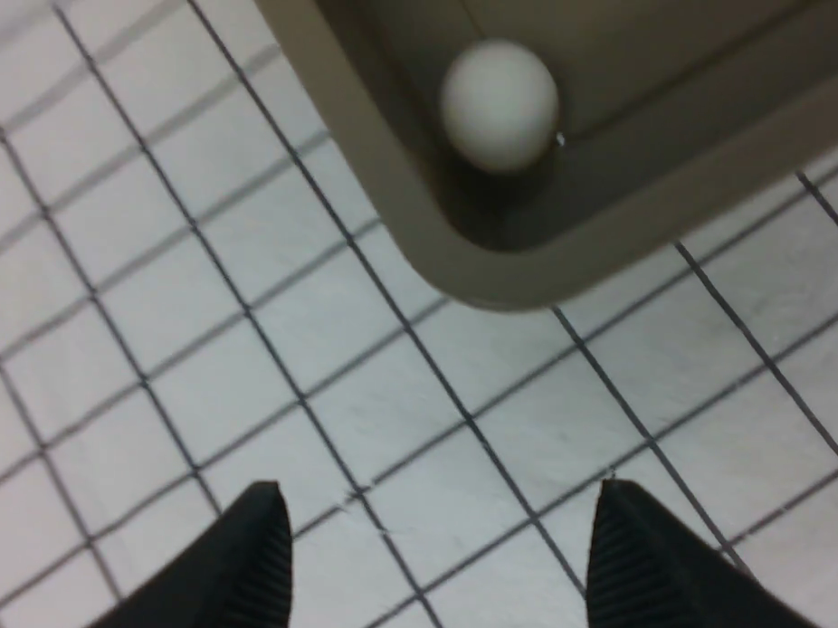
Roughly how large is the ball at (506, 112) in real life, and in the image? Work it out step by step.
Physical span ≈ 4.4 cm
Opposite edges: (454, 60), (545, 151)
Span in the image = √((545 − 454)² + (151 − 60)²) = 129 px
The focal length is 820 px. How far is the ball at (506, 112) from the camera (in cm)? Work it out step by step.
Distance = focal length × physical span / span in the image = 820 × 4.4 / 129 = 28.0 cm
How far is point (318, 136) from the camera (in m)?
0.315
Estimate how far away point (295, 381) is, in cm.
30.0
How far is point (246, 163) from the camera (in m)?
0.318
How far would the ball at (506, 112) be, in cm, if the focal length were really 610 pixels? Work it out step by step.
Distance = focal length × physical span / span in the image = 610 × 4.4 / 129 = 20.8 cm
